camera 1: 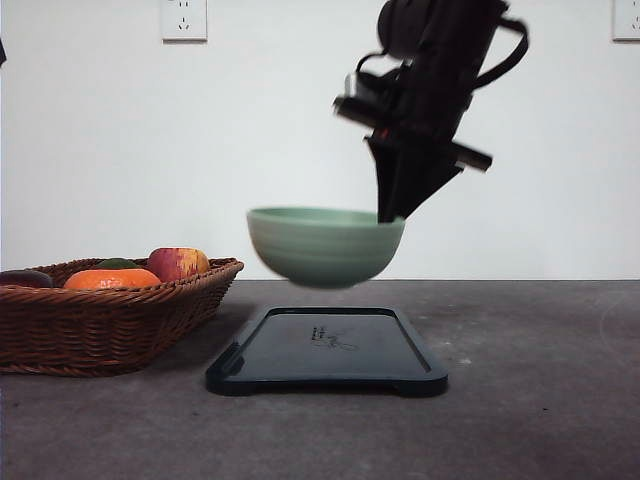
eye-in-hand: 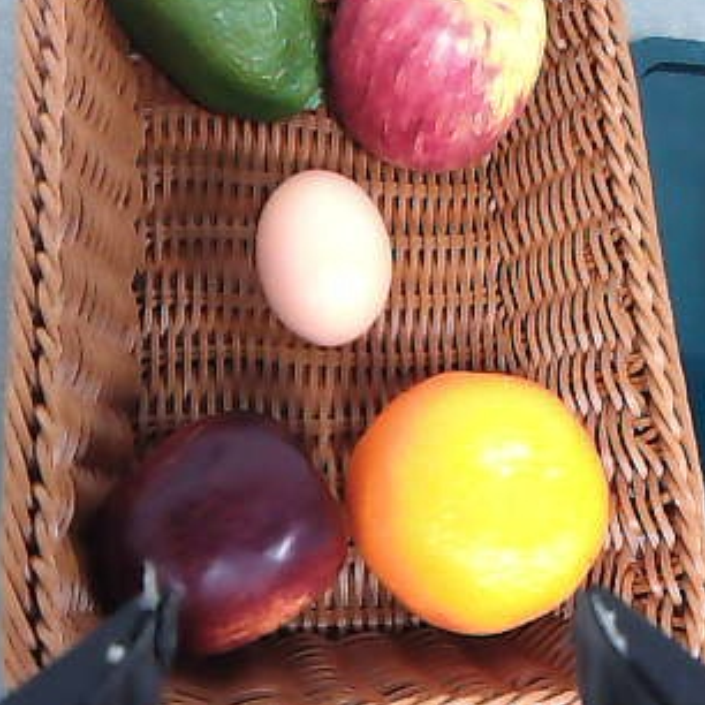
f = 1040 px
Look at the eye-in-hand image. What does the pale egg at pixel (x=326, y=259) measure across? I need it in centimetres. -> 4.3 cm
